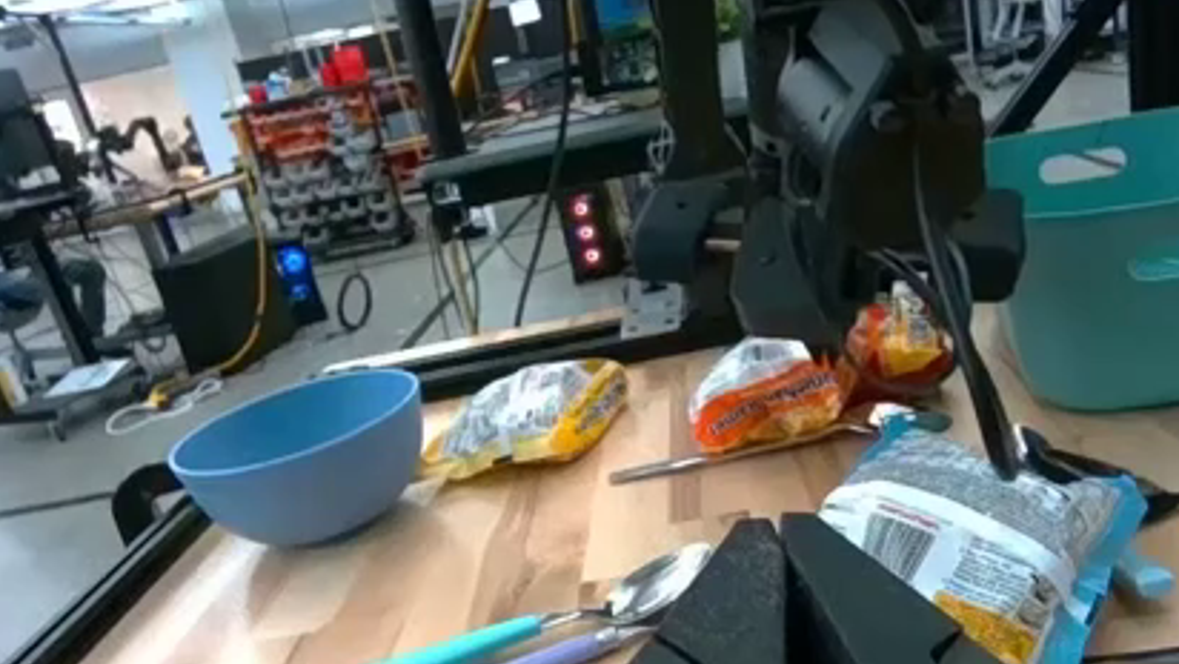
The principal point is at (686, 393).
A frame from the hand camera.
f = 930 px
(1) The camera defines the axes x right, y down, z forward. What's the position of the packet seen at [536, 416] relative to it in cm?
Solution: (-9.3, 1.5, 57.4)
